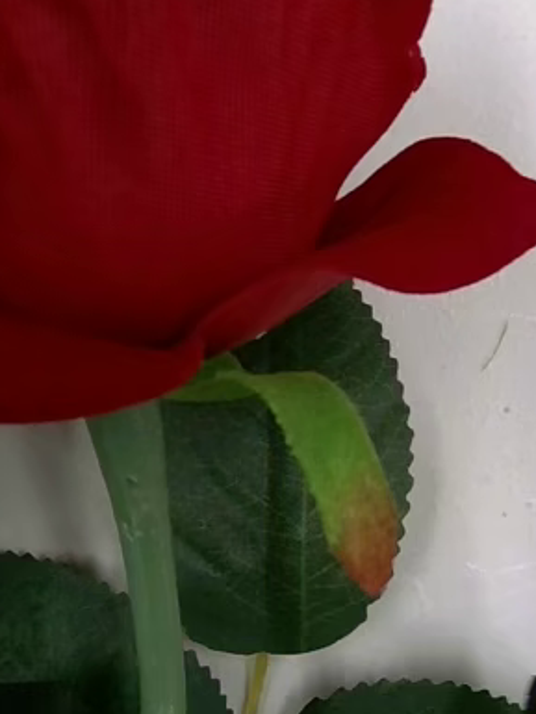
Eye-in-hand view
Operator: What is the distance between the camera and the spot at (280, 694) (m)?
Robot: ~0.116 m
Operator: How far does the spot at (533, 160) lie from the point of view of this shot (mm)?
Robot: ~121 mm
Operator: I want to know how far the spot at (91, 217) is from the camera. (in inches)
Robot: ~2.0 in
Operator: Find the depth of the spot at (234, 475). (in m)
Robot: ~0.106 m
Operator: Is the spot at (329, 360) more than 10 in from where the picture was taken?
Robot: No
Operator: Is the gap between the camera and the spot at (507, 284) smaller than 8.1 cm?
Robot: No
